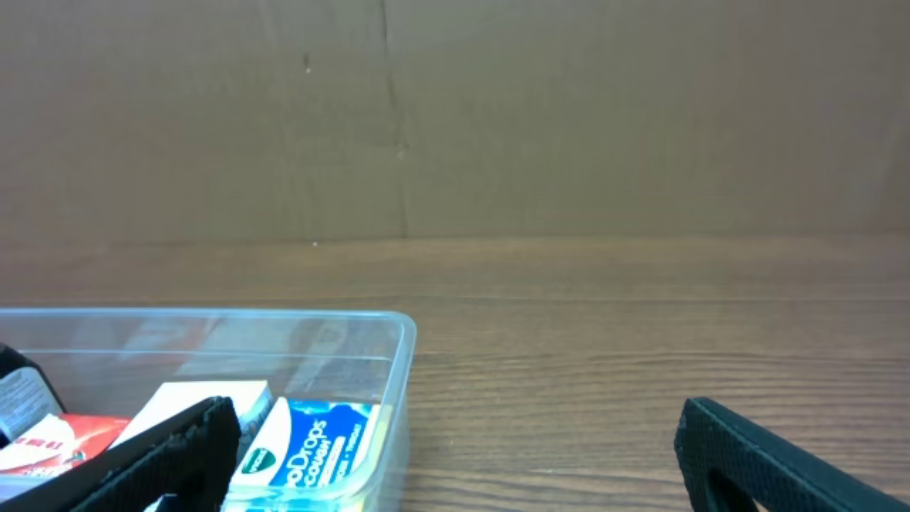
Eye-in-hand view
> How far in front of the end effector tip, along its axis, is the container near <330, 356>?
Around 179 mm.
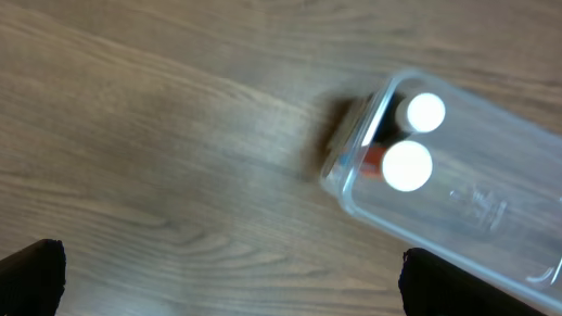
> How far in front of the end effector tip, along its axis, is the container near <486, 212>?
Around 245 mm.
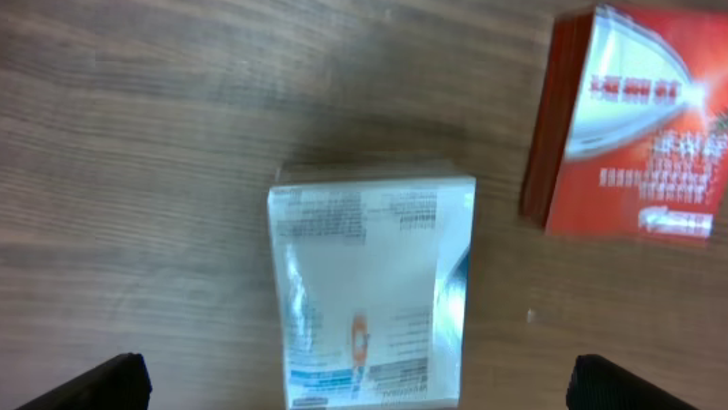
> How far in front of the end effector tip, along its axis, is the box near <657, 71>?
Around 99 mm.
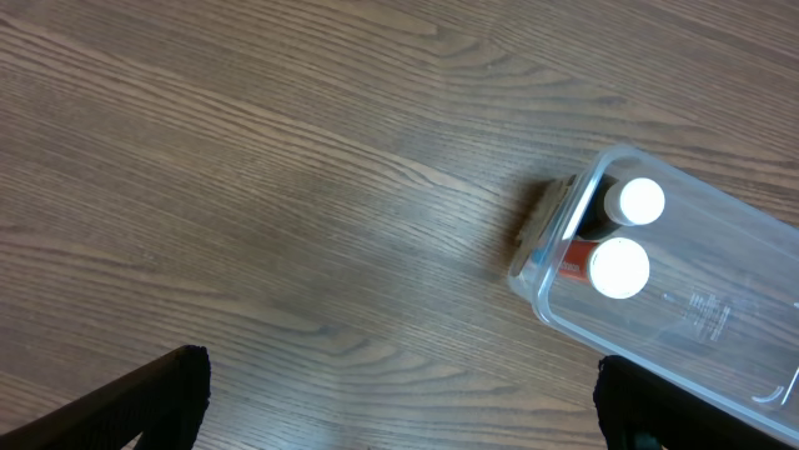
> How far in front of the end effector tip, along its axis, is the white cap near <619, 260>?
Around 136 mm.
